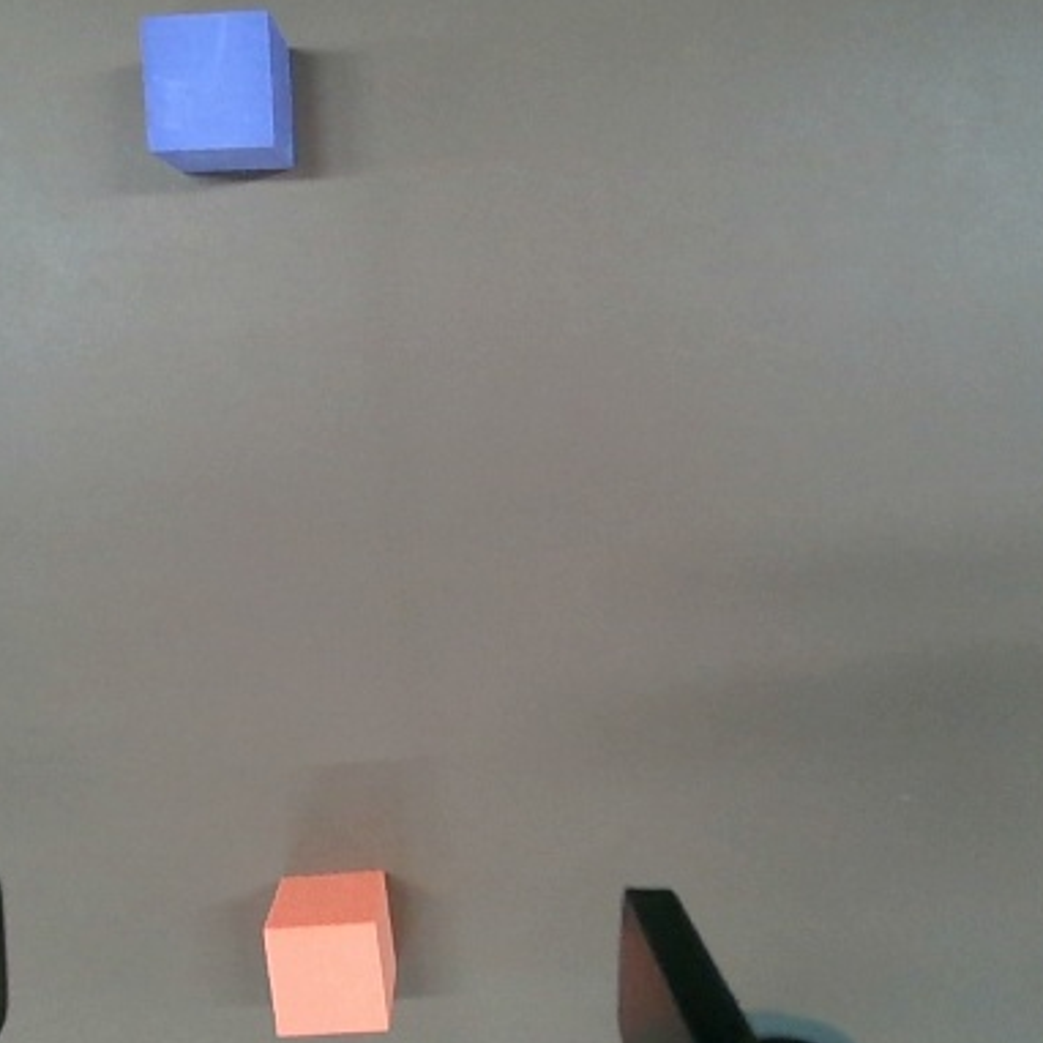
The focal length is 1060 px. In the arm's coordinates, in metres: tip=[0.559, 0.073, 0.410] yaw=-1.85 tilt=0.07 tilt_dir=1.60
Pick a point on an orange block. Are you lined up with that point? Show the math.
Orange block: pixel (326, 929)
Spot straight below the gripper: (415, 528)
Error right in the image: about -0.047 m
Error up in the image: about -0.206 m
Image right, in the arm's axes = (cos(yaw), sin(yaw)) = (cos(-1.85), sin(-1.85)) = (-0.276, -0.961)
Image up, in the arm's axes = (-sin(yaw), cos(yaw)) = (0.961, -0.276)
Move = error right * image right + error up * image up = -0.047 * (-0.276, -0.961) + (-0.206) * (0.961, -0.276) = (-0.185, 0.102) m
New position = tip + move = (0.559, 0.073) + (-0.185, 0.102) = (0.374, 0.175) m
Distance to move = sqrt((-0.185)^2 + 0.102^2) = 0.211 m
Lined up (within 0.02 m)? 0.211 >= 0.02, so no
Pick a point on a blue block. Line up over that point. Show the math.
Blue block: pixel (217, 96)
Spot straight below the gripper: (415, 528)
Error right in the image: about -0.087 m
Error up in the image: about 0.209 m
Image right, in the arm's axes = (cos(yaw), sin(yaw)) = (cos(-1.85), sin(-1.85)) = (-0.276, -0.961)
Image up, in the arm's axes = (-sin(yaw), cos(yaw)) = (0.961, -0.276)
Move = error right * image right + error up * image up = -0.087 * (-0.276, -0.961) + 0.209 * (0.961, -0.276) = (0.225, 0.026) m
New position = tip + move = (0.559, 0.073) + (0.225, 0.026) = (0.784, 0.099) m
Distance to move = sqrt(0.225^2 + 0.026^2) = 0.226 m
Lined up to begin with (within 0.02 m)? 0.226 >= 0.02, so no
